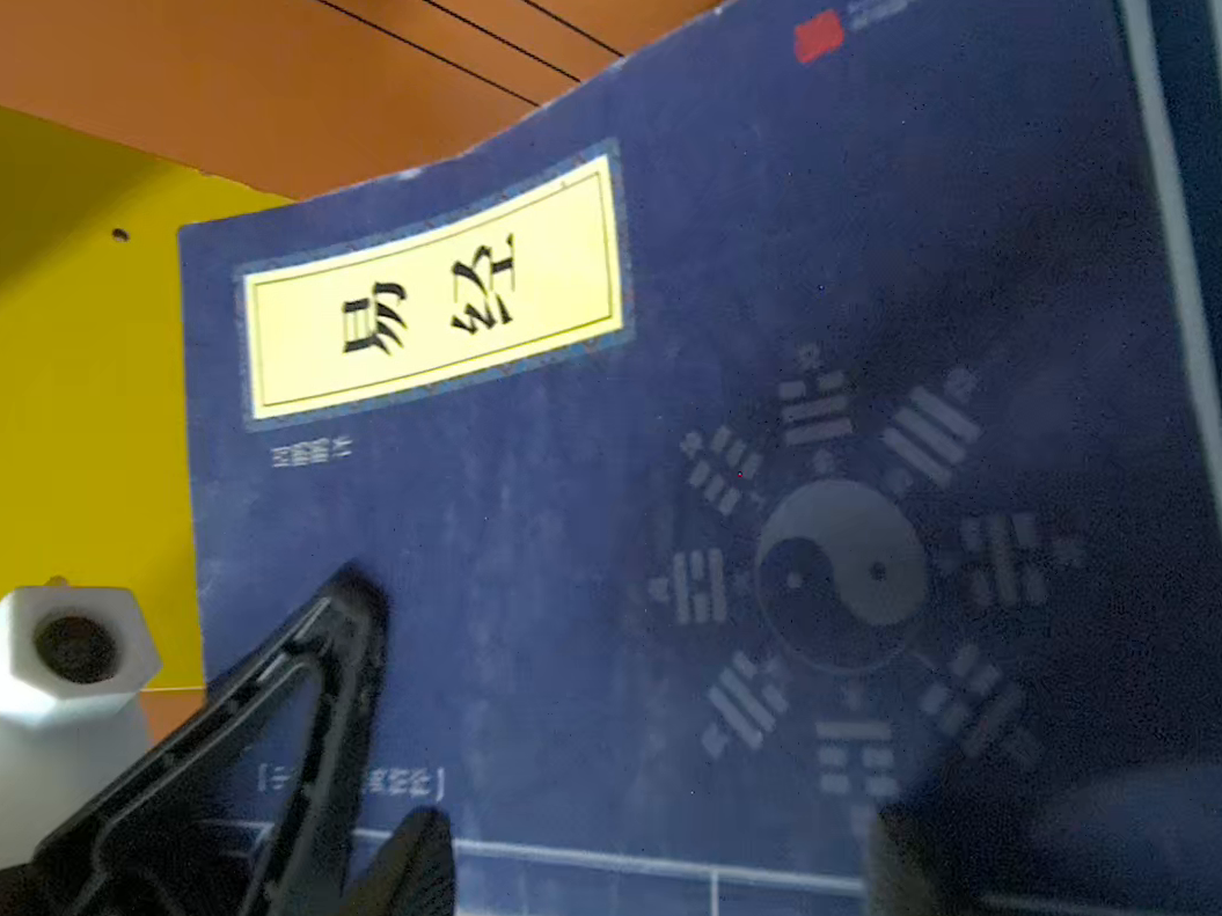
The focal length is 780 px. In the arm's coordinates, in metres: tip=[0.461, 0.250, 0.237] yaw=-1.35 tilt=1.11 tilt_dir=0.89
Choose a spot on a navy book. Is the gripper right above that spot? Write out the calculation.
Navy book: at (715, 451)
Where the gripper would land: (800, 819)
Error right in the image ~ -0.007 m
Error up in the image ~ 0.051 m
Image right, in the arm's axes = (cos(yaw), sin(yaw)) = (cos(-1.35), sin(-1.35)) = (0.219, -0.976)
Image up, in the arm's axes = (-sin(yaw), cos(yaw)) = (0.976, 0.219)
Move = error right * image right + error up * image up = -0.007 * (0.219, -0.976) + 0.051 * (0.976, 0.219) = (0.048, 0.018) m
Goal = tip + move = (0.461, 0.250) + (0.048, 0.018) = (0.509, 0.268) m
Distance to move = sqrt(0.048**2 + 0.018**2) = 0.051 m
Lined up (within 0.02 m)? 0.051 >= 0.02, so no
